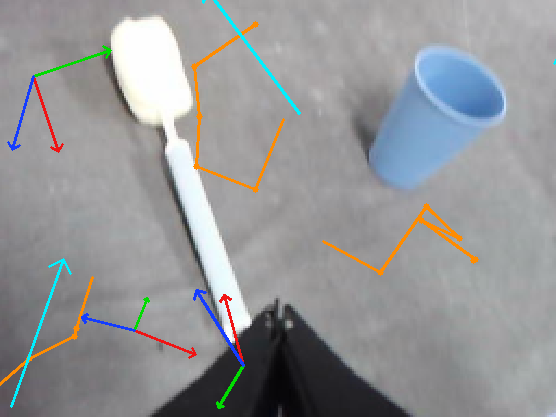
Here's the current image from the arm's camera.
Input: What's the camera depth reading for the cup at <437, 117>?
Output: About 428 millimetres.
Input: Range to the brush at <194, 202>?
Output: About 411 millimetres.
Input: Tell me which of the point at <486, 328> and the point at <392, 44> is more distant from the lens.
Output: The point at <392, 44>.
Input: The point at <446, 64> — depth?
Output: About 463 millimetres.
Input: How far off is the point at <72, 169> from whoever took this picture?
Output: About 413 millimetres.
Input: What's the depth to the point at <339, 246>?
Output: About 455 millimetres.
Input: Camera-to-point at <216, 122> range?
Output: About 488 millimetres.
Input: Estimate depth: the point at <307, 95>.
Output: About 544 millimetres.
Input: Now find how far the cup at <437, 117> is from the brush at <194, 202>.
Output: About 192 millimetres.
